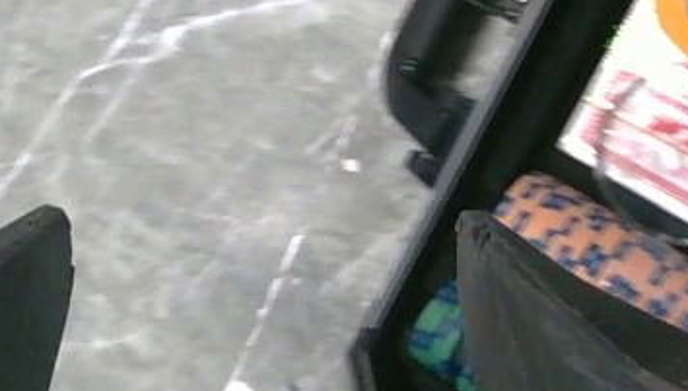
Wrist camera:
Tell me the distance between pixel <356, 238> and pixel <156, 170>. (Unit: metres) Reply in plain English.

0.120 metres or so.

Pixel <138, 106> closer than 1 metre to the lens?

Yes

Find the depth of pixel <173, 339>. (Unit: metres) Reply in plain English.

Its depth is about 0.433 metres.

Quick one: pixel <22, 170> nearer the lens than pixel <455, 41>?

No

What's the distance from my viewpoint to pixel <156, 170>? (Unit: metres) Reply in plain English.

Somewhere near 0.433 metres.

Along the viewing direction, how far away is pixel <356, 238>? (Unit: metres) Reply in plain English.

Estimated at 0.378 metres.

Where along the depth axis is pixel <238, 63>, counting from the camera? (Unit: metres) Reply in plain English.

Maybe 0.403 metres.

